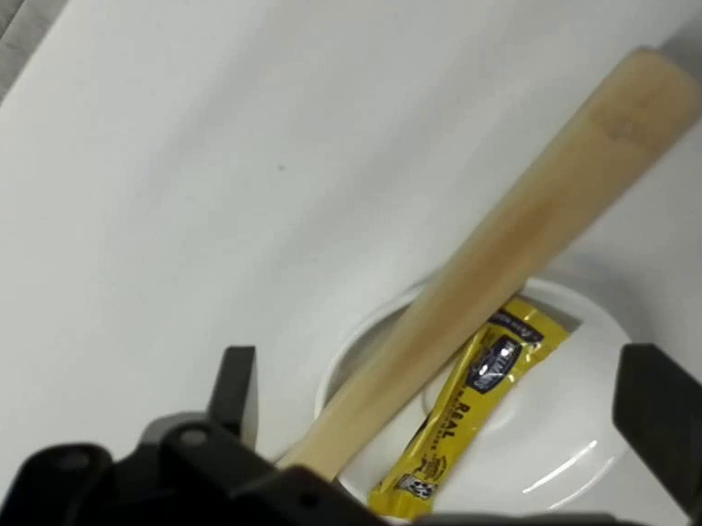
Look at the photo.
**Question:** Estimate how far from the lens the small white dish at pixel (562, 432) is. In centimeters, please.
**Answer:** 27.5 cm

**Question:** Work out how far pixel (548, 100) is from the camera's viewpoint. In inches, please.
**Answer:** 8.5 in

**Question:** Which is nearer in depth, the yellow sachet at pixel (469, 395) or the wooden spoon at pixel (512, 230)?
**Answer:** the wooden spoon

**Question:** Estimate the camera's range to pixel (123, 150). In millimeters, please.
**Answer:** 222 mm

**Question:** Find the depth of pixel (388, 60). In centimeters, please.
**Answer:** 21.0 cm

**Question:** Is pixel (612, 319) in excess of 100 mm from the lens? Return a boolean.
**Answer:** true

